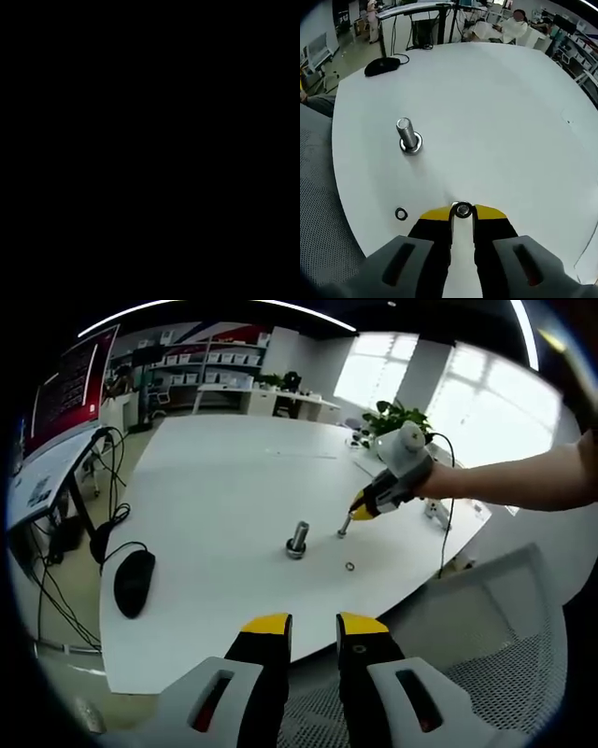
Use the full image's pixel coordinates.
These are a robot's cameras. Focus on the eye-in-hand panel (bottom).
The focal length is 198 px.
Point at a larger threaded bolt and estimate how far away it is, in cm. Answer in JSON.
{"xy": [297, 540], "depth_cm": 32.4}
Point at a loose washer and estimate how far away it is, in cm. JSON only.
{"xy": [350, 566], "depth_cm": 36.6}
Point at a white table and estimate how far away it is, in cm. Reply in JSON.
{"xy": [224, 478], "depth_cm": 46.3}
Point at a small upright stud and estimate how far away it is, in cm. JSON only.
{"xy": [344, 526], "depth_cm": 40.8}
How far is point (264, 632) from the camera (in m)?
0.08
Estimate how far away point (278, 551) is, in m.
0.35
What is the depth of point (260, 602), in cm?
26.5
